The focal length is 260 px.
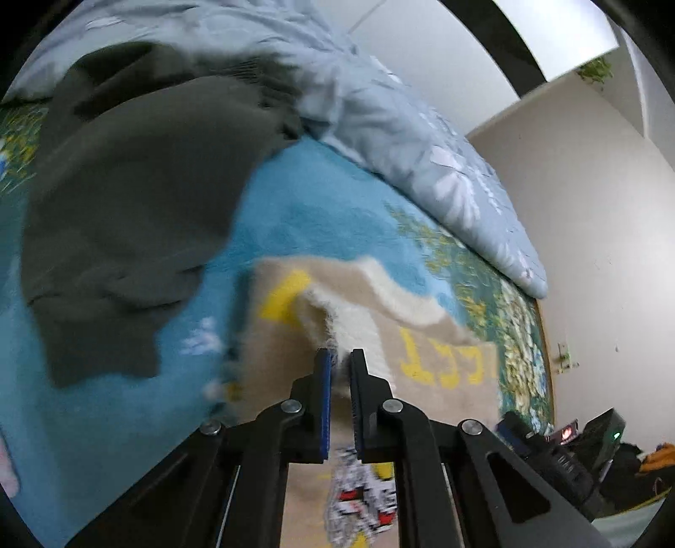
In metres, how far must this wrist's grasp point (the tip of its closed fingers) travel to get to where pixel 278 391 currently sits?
0.055

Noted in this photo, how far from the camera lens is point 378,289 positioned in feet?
0.821

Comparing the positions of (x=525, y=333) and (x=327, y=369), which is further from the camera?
(x=525, y=333)

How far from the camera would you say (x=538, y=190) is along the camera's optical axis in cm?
165.0

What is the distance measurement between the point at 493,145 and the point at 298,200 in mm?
2840

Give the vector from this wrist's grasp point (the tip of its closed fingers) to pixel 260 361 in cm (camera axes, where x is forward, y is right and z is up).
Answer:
(3.2, -5.0, -1.2)

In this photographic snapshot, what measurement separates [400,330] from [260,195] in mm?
190

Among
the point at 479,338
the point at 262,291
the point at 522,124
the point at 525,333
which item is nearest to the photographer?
the point at 262,291

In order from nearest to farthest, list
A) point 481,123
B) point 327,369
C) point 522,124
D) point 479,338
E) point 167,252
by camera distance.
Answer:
point 327,369, point 167,252, point 479,338, point 481,123, point 522,124

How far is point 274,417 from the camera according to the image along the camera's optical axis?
72mm

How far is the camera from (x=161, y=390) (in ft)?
0.444

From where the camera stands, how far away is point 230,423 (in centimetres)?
15.6

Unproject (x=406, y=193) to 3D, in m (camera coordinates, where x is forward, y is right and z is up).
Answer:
(0.414, 0.120, 0.166)

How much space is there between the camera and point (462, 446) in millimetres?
60

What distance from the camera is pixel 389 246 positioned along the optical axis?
0.338 m

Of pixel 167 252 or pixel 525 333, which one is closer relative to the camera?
pixel 167 252

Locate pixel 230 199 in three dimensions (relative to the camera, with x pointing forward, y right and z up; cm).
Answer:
(14.3, -6.5, 5.6)

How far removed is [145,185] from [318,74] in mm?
276

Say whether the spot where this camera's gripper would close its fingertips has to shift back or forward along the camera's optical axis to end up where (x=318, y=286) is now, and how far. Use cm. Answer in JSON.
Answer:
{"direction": "forward", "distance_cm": 7.1}

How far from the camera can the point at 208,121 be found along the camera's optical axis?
0.114 m

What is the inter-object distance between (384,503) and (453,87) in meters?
1.681

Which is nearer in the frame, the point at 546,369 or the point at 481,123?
the point at 546,369

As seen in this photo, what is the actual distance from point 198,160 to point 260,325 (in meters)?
0.114

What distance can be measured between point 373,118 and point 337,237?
20.5 cm

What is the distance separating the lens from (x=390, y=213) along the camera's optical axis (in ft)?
1.217

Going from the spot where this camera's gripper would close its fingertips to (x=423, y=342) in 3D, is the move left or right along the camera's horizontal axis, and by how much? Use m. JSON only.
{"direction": "right", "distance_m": 0.090}

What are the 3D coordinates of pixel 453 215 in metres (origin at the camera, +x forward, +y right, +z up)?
(0.448, 0.226, 0.143)
